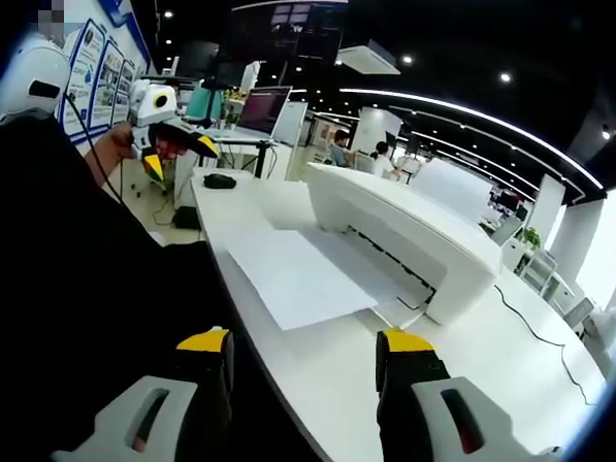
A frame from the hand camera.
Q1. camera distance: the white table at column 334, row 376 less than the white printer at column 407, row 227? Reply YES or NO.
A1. YES

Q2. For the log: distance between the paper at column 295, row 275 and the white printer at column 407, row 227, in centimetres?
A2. It comes to 16.5 cm.

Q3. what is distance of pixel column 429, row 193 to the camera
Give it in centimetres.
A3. 51.1 cm from the camera.

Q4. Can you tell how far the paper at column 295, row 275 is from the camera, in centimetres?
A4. Maybe 26.7 cm.

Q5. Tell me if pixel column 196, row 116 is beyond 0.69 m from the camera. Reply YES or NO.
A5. YES

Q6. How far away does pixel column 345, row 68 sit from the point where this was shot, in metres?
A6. Estimated at 3.741 m.

